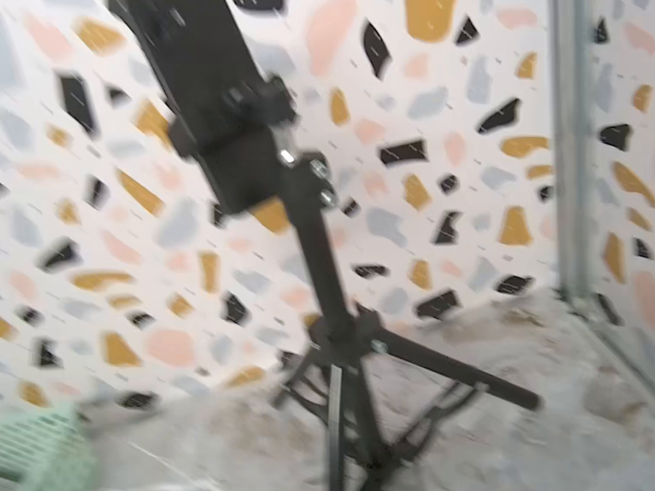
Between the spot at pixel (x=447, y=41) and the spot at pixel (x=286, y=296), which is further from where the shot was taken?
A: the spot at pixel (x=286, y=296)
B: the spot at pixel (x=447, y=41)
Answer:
A: the spot at pixel (x=286, y=296)
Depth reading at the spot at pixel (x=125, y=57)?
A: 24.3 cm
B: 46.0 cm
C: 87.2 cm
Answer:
B: 46.0 cm
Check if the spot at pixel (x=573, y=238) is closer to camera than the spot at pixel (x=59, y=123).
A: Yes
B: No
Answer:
B: No
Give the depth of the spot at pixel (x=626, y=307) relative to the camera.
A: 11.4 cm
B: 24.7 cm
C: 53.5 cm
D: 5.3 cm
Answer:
C: 53.5 cm
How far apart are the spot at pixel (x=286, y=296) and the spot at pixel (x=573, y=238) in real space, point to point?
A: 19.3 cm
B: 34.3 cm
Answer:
B: 34.3 cm
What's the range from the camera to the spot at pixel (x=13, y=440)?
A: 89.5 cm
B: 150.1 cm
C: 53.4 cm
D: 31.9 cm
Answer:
C: 53.4 cm
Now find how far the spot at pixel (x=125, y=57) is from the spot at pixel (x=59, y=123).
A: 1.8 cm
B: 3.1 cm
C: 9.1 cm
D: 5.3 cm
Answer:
C: 9.1 cm
